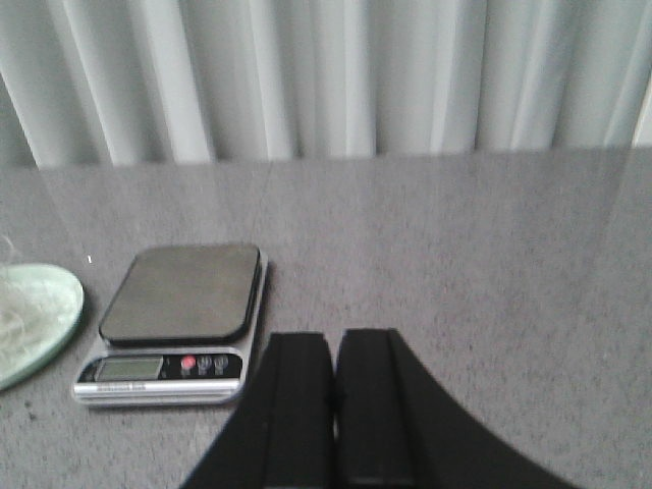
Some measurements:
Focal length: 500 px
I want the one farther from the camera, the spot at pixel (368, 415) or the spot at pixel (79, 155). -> The spot at pixel (79, 155) sits farther back.
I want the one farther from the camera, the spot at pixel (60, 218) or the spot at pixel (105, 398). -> The spot at pixel (60, 218) sits farther back.
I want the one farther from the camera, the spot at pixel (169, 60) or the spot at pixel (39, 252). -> The spot at pixel (169, 60) sits farther back.
